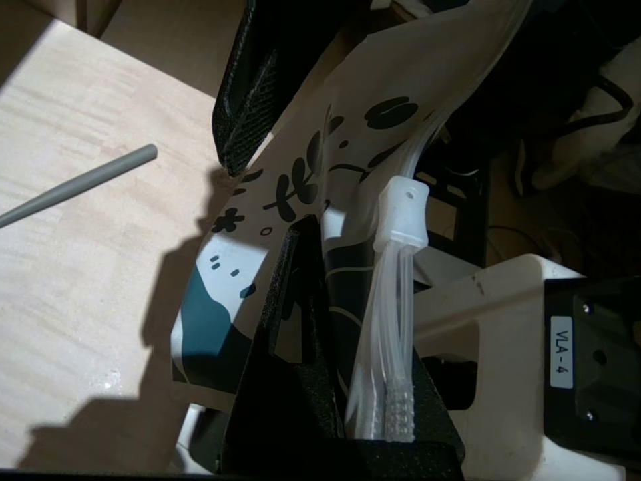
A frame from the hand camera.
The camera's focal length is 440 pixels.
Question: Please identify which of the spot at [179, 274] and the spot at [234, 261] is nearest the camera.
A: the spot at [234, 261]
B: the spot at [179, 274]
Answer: A

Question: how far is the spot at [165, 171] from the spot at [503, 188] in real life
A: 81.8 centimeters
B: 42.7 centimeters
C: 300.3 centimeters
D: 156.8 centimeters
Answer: D

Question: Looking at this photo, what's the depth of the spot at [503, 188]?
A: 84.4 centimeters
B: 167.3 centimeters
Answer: B

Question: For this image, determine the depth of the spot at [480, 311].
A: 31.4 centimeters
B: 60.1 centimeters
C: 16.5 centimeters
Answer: A

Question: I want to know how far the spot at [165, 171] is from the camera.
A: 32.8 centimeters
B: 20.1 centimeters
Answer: A

